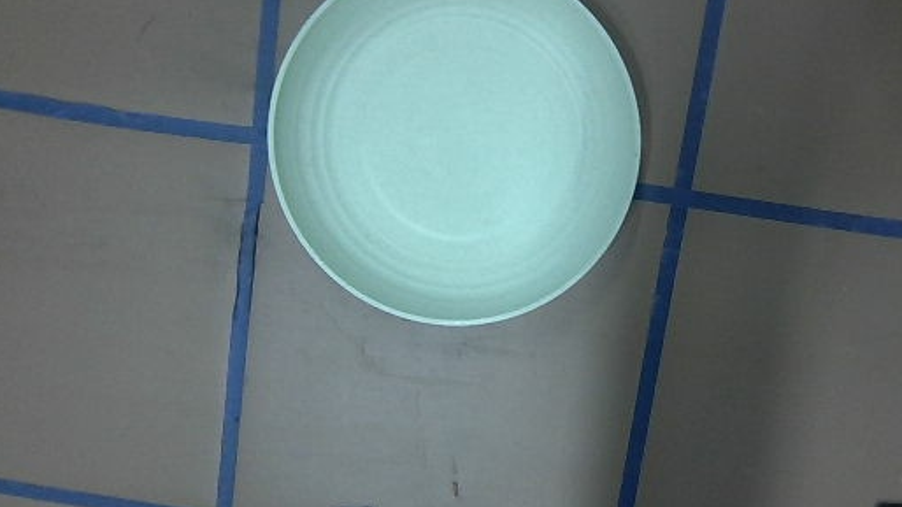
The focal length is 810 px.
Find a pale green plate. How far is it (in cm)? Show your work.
Pixel: (455, 125)
Opposite edges: (269, 137), (639, 137)
Span in the image = 639 - 269 = 370 px
Actual span ≈ 20.1 cm
Distance = focal length * actual span / span in the image = 810 * 20.1 / 370 = 44.0 cm
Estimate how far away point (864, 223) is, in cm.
46.2
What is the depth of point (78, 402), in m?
0.493
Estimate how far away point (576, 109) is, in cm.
45.3
